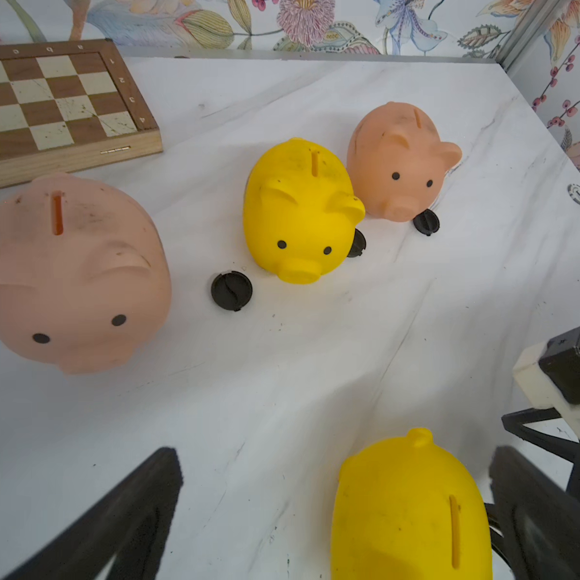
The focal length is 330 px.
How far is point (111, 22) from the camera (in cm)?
38.0
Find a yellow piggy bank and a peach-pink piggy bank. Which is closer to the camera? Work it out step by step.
Yellow piggy bank: at (304, 210), depth: about 24.2 cm
Peach-pink piggy bank: at (68, 276), depth: about 17.3 cm
Comparison: 17.3 < 24.2
Closer: peach-pink piggy bank
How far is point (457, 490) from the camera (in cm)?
20.4
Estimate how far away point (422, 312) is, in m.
0.35
